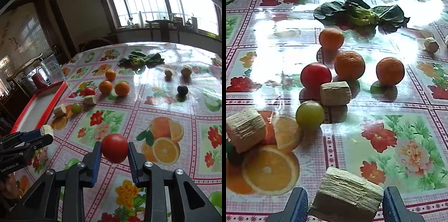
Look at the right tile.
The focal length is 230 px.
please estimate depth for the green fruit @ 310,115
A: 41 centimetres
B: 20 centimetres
B
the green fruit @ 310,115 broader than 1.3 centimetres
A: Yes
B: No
A
